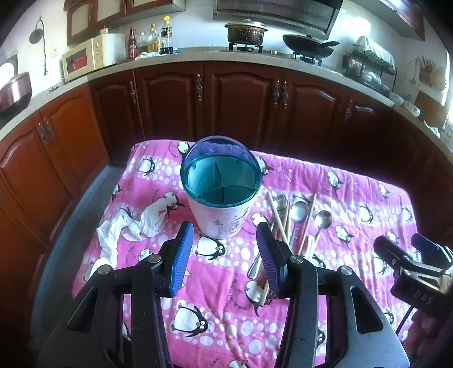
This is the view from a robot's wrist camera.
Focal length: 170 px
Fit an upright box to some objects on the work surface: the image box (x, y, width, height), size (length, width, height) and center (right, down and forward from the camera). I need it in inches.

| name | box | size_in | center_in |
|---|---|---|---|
| teal and white container | [181, 136, 81, 103] | [4.8, 4.6, 5.2] | [-0.4, 0.7, 11.5] |

